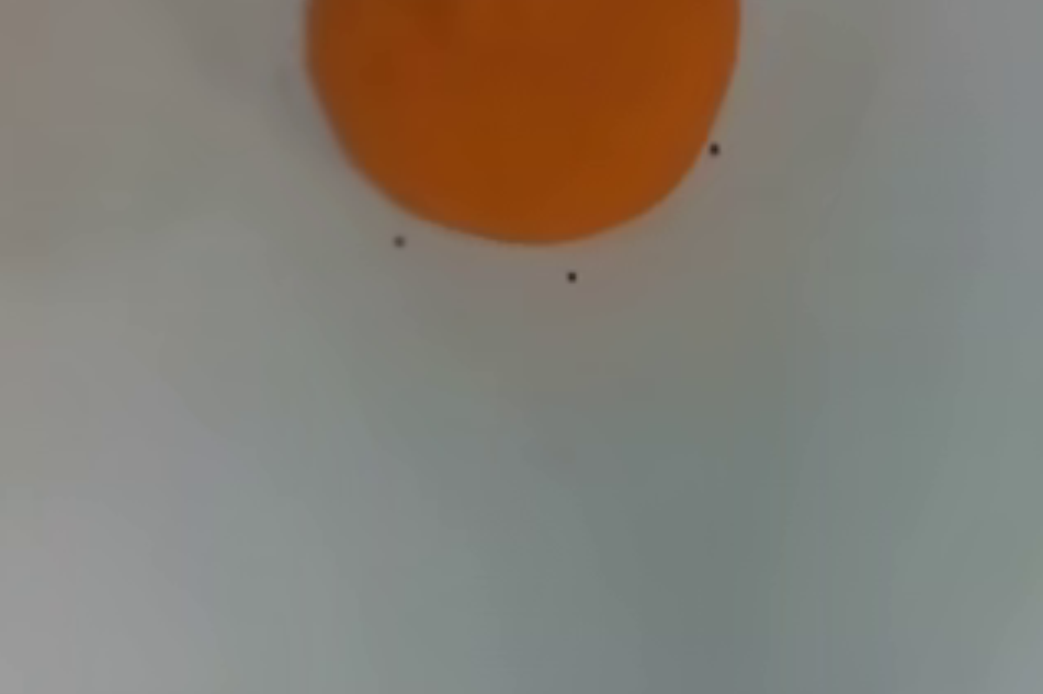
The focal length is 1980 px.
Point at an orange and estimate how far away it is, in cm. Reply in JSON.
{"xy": [524, 11], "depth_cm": 33.2}
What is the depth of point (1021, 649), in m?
0.38
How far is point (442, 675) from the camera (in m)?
0.39
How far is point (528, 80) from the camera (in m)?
0.34
